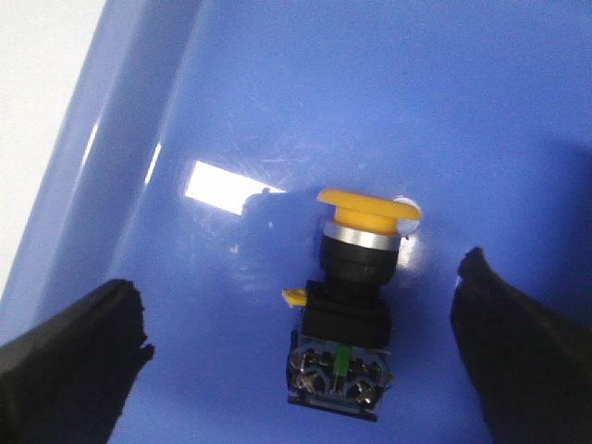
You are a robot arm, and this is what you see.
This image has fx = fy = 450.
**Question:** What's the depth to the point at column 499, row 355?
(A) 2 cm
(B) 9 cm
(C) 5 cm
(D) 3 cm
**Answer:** (B)

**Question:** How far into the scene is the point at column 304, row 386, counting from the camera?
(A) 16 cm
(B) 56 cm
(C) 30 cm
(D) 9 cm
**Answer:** (A)

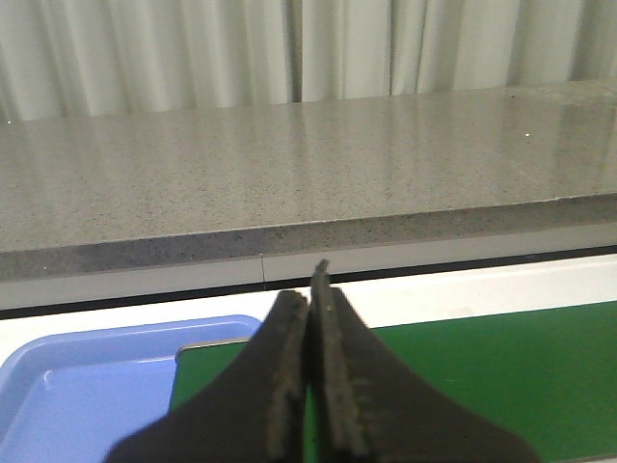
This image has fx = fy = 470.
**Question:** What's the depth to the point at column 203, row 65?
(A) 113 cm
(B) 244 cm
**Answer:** (A)

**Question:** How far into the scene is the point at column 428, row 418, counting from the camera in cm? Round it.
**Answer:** 7 cm

